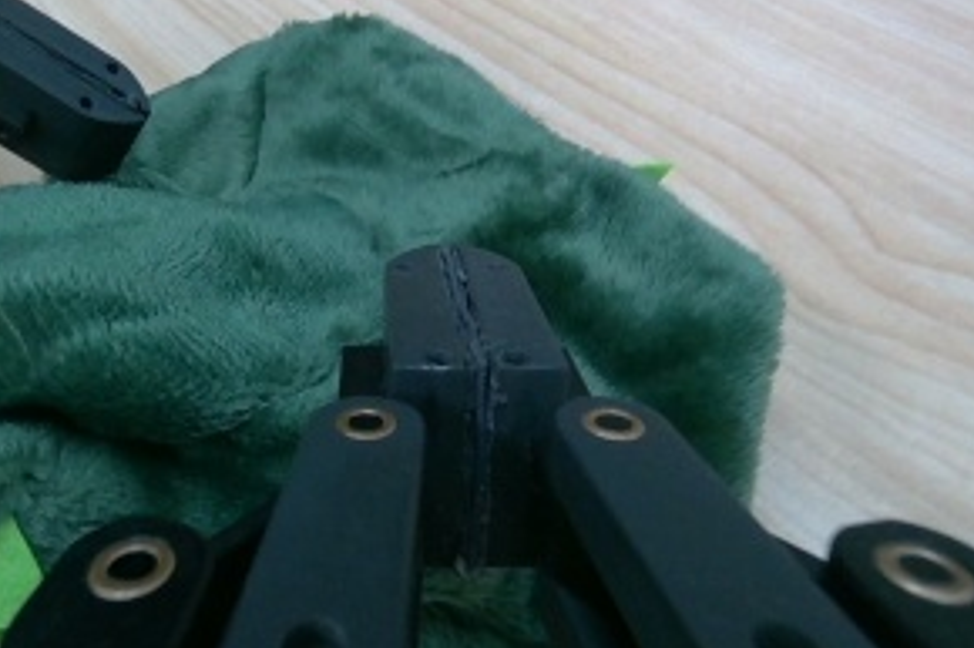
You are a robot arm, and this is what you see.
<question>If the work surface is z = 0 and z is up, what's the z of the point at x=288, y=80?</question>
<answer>approximately 1.8 inches</answer>
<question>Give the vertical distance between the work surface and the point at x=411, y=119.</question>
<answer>approximately 2.0 inches</answer>
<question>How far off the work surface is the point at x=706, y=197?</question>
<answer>approximately 0.0 inches</answer>
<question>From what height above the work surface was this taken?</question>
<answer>approximately 6.5 inches</answer>
